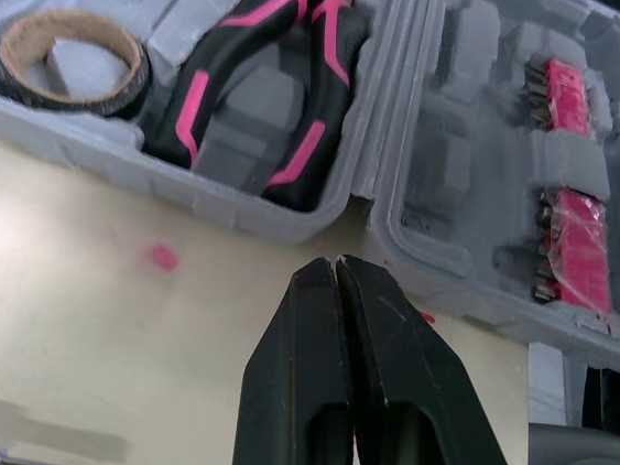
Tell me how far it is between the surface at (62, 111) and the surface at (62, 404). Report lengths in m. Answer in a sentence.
The direct distance between the surface at (62, 111) and the surface at (62, 404) works out to 0.077 meters.
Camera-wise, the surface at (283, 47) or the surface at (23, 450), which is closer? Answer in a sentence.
Of the surface at (283, 47) and the surface at (23, 450), the shallower in depth is the surface at (23, 450).
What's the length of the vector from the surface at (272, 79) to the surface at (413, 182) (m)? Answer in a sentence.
The estimated distance from the surface at (413, 182) to the surface at (272, 79) is 0.060 meters.
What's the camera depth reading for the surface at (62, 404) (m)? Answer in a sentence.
From the viewpoint of this photo, the surface at (62, 404) is 0.103 meters away.
